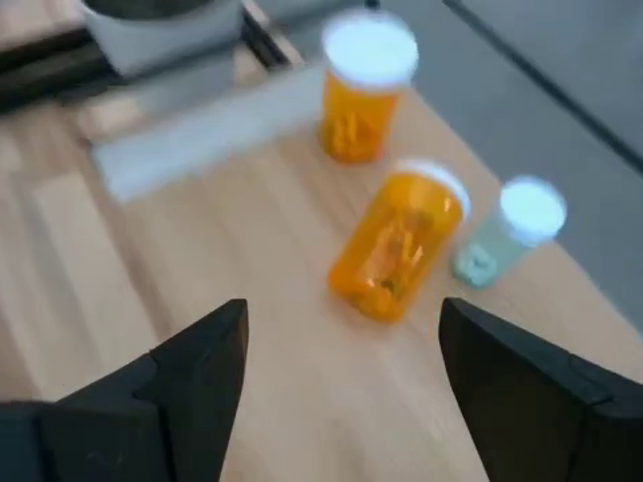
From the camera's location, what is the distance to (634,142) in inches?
62.73

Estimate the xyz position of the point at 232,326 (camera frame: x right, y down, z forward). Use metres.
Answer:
(-0.018, 0.017, 0.087)

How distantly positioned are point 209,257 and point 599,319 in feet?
0.651

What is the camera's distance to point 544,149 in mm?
1548

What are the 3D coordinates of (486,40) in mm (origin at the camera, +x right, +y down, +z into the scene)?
(682, -828, 1805)

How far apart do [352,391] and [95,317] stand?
0.802 ft

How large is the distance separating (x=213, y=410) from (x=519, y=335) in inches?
2.30

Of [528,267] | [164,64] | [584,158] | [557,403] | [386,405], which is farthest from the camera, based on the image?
[584,158]

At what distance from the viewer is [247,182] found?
0.781 feet

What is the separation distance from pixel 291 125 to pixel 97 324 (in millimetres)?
227

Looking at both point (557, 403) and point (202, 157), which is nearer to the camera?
point (557, 403)

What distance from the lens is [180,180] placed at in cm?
23.5

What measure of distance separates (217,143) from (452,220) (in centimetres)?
13.6

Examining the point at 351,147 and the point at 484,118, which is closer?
the point at 351,147

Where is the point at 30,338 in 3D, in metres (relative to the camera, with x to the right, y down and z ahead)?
(-0.230, 0.077, 0.329)

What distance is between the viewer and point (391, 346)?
20.7 cm

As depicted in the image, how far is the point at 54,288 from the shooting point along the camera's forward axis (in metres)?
0.349

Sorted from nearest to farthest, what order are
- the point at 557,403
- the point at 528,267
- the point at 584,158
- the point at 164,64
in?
the point at 557,403
the point at 528,267
the point at 164,64
the point at 584,158

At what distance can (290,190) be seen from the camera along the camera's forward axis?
9.39 inches

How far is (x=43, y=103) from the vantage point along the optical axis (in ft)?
1.424

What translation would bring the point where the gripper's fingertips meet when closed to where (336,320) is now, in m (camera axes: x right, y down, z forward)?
(0.001, 0.020, 0.100)

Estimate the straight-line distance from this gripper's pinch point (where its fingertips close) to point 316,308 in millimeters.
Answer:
103

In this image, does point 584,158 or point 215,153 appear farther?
point 584,158

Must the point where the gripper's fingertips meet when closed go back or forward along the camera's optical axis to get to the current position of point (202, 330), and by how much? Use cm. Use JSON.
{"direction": "back", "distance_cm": 2.6}

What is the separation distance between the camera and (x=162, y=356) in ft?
0.234

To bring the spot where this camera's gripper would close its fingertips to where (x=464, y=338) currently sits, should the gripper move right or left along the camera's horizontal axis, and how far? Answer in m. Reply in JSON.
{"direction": "right", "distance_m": 0.023}

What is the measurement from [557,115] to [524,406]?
6.034 feet
